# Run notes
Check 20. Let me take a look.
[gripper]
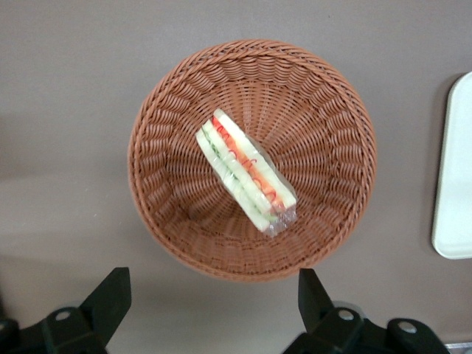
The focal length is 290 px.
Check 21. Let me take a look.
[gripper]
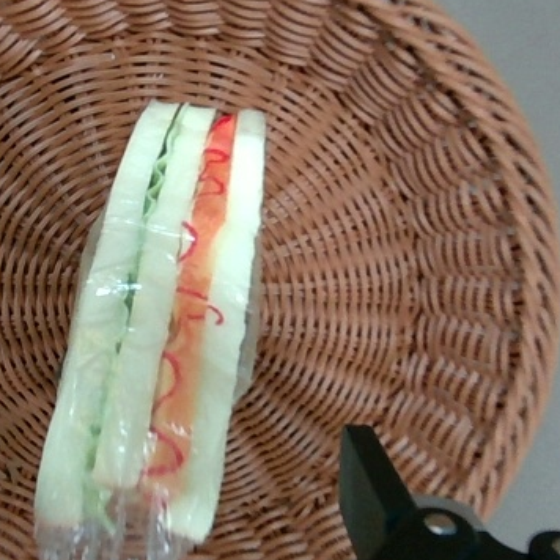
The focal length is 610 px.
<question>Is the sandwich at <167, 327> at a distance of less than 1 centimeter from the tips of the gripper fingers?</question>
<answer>no</answer>
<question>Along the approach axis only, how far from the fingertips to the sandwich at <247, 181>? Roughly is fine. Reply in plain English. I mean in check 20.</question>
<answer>13 centimeters more.</answer>
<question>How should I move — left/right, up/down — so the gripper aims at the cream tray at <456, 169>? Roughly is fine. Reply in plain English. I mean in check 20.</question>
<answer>Jog 32 centimeters right and 3 centimeters up.</answer>
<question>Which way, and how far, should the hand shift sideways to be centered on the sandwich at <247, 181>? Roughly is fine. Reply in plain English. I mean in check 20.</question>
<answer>It comes to 2 centimeters right.</answer>
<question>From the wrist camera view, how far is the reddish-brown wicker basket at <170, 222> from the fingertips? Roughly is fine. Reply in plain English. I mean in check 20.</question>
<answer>Around 22 centimeters to the reddish-brown wicker basket at <170, 222>.</answer>
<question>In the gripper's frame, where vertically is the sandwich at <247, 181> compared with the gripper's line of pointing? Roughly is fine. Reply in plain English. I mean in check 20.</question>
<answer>I'd say 3 centimeters up.</answer>
